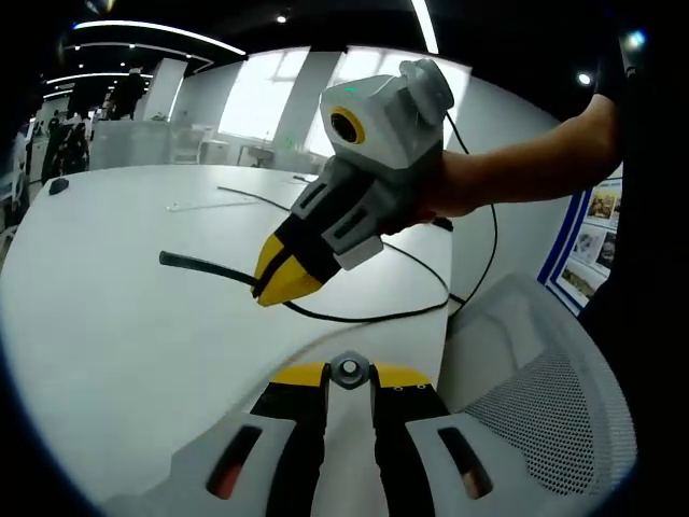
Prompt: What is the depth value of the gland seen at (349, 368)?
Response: approximately 120 mm

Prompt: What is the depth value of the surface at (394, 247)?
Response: approximately 682 mm

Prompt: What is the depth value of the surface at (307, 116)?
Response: approximately 2773 mm

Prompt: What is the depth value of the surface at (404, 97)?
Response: approximately 98 mm

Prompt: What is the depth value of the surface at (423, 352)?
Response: approximately 283 mm

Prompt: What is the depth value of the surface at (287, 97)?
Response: approximately 2909 mm

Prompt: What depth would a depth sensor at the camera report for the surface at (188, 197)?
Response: approximately 477 mm

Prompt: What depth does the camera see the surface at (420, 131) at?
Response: approximately 111 mm

